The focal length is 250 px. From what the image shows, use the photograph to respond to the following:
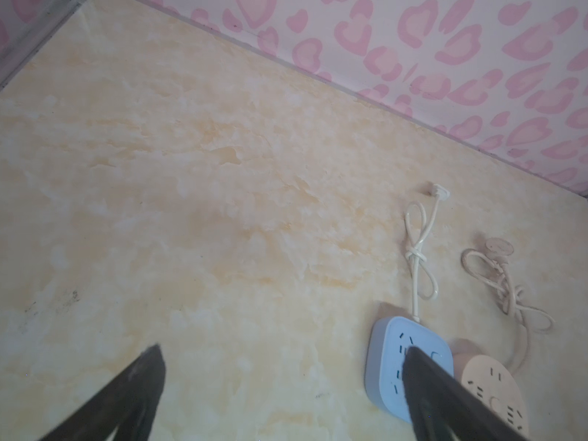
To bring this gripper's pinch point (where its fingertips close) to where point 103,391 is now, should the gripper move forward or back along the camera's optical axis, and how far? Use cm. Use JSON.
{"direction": "back", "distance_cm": 2.6}

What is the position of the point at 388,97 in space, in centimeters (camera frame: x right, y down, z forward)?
(19.5, -24.0, 52.7)

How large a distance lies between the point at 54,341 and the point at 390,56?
0.601 meters

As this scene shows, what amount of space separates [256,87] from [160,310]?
345 millimetres

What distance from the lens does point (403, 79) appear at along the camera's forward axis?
1.619 feet

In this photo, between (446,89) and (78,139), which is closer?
(78,139)

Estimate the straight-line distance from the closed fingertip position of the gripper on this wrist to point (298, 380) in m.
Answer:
0.209

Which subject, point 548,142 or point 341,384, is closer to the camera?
point 341,384

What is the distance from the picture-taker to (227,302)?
27.2cm

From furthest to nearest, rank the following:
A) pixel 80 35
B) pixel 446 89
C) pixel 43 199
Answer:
pixel 446 89, pixel 80 35, pixel 43 199

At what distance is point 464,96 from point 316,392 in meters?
0.563

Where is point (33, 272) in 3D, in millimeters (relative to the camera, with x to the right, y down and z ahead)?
(-249, 46, 221)

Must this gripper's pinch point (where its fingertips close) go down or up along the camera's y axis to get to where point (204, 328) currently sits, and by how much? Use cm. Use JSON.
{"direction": "down", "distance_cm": 5.6}

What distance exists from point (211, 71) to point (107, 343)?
37.5 cm

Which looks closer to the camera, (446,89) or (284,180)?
(284,180)

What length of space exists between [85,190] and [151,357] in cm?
26.8

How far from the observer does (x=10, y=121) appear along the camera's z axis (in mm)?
261

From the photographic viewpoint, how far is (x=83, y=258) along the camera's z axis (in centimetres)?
24.0

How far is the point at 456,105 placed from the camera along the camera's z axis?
0.526m

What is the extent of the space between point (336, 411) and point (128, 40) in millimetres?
544

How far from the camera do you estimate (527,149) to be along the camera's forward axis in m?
0.591

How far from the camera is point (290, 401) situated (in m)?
0.259

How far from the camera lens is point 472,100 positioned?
0.514 metres

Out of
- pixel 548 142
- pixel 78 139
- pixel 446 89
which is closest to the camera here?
pixel 78 139

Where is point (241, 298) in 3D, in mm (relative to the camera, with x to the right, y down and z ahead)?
(-61, 84, 279)

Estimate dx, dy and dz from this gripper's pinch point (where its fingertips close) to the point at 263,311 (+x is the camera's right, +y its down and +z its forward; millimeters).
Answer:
(-30, 47, 188)

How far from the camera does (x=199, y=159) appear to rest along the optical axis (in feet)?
1.067
